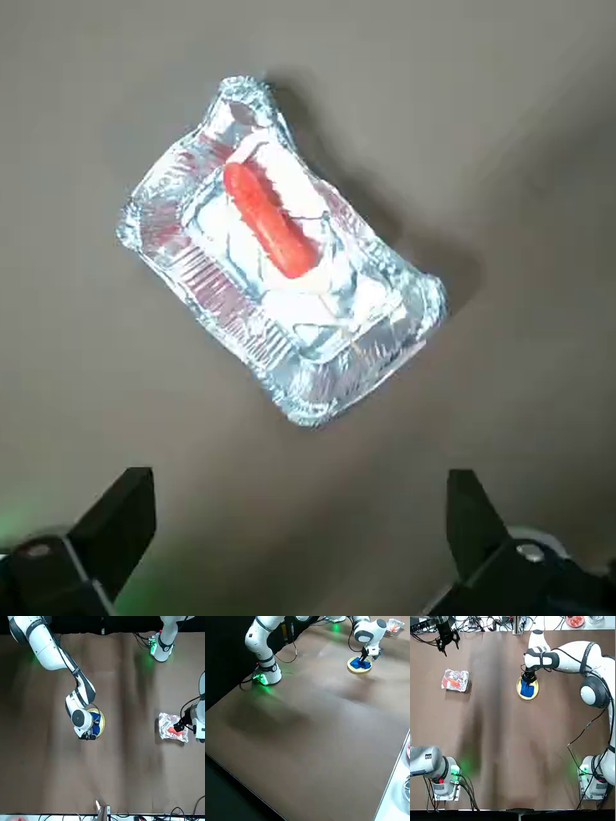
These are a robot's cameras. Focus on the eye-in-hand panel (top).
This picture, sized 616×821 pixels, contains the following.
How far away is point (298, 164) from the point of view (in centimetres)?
35.7

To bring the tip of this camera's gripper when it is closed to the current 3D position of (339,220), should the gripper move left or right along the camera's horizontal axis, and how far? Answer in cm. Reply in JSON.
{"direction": "right", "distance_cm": 2.4}

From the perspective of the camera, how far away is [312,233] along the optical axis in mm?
385

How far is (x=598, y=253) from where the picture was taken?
0.352 metres

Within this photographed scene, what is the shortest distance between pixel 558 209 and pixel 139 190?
301 mm

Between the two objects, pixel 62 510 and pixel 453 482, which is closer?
pixel 453 482

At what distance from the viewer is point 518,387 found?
0.394 metres

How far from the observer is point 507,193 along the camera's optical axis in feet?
1.162

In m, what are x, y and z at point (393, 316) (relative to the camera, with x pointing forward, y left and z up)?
(0.372, -0.064, -0.006)

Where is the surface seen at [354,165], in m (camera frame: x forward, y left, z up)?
(0.372, -0.035, 0.106)

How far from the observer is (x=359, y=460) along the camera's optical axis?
44.4 cm

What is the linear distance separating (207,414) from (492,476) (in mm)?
261

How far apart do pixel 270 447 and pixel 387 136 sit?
0.944 feet

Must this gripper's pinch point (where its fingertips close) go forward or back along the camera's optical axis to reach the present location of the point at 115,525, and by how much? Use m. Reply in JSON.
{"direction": "back", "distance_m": 0.039}

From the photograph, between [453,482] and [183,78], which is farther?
[183,78]

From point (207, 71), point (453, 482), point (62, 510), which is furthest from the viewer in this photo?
point (62, 510)

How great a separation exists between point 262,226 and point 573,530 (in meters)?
0.372

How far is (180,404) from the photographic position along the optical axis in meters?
0.469

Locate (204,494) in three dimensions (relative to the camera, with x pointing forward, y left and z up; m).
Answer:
(0.493, 0.102, -0.185)

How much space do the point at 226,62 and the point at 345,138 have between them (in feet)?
0.342

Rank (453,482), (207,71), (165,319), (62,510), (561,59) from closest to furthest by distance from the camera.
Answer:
(453,482) → (561,59) → (207,71) → (165,319) → (62,510)

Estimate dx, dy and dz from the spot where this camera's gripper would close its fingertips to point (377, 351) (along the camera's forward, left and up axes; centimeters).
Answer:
(22.3, -5.5, 2.0)

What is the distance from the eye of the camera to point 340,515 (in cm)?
46.6

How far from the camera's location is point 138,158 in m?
0.408

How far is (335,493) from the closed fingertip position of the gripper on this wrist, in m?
0.329

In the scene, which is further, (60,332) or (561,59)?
(60,332)

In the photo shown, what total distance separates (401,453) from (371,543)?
0.105m
